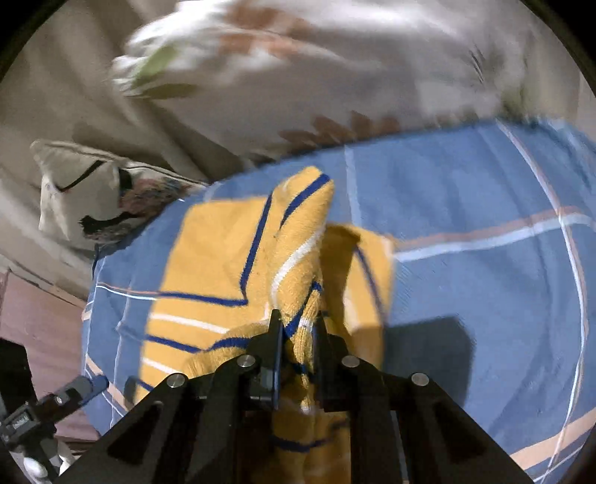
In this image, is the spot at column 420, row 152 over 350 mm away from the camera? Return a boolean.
false

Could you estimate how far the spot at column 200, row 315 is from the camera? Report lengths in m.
0.150 m

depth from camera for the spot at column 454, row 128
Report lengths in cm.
19.0 cm

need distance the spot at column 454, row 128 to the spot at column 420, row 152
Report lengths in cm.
7.2 cm

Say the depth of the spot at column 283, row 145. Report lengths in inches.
10.7 in

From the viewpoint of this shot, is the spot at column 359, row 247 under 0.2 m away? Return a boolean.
true

